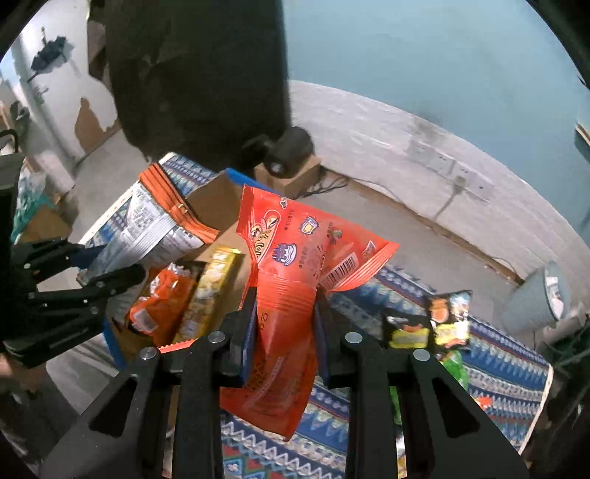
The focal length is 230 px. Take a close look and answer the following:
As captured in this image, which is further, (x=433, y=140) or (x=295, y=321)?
(x=433, y=140)

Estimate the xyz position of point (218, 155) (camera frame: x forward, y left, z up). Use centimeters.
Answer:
(71.6, 22.9, 28.3)

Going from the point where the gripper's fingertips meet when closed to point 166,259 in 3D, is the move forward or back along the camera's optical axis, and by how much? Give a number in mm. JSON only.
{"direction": "forward", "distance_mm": 46}

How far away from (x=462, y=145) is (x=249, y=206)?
0.743 m

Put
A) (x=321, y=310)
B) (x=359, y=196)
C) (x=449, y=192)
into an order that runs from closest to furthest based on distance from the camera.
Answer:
(x=321, y=310)
(x=449, y=192)
(x=359, y=196)

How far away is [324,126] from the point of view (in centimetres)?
82.3

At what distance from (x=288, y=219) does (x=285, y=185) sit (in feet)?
2.446

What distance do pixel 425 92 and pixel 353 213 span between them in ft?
1.792

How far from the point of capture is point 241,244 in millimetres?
397

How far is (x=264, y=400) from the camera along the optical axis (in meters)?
0.087

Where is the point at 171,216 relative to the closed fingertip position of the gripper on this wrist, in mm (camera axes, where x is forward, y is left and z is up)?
(43, 96, 55)

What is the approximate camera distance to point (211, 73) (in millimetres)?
489

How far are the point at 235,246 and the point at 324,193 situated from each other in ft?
2.116

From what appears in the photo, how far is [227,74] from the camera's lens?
528 millimetres

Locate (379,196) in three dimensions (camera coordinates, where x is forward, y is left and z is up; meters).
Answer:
(0.898, -0.397, 0.178)

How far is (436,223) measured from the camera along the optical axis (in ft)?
2.597

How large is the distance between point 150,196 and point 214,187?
0.631 feet

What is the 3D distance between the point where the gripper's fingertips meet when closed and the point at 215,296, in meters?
0.212

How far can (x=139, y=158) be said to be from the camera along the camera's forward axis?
130.7 centimetres

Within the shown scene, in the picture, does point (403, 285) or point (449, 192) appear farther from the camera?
point (449, 192)

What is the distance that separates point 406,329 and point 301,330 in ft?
0.788

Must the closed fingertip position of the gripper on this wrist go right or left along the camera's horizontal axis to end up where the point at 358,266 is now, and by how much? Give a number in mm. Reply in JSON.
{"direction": "right", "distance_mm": 42}

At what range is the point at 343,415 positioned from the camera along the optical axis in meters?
0.236

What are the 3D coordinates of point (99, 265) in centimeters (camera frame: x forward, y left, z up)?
(15.2, 16.6, -2.4)

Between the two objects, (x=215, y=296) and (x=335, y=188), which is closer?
(x=215, y=296)

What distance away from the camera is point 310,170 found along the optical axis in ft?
2.981

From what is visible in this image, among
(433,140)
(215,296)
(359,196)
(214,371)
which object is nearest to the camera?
(214,371)
